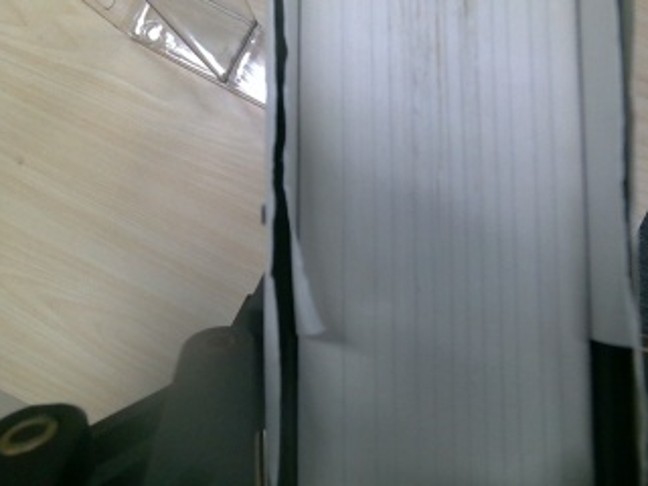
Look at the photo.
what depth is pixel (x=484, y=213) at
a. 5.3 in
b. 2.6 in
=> b
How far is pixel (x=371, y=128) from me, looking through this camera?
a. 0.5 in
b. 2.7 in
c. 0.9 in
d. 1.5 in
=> b
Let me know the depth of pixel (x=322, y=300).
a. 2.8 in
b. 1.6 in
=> a
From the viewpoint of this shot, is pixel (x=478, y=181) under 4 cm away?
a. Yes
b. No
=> b
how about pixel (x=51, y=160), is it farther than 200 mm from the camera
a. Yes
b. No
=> a
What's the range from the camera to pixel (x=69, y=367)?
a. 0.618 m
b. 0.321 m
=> b
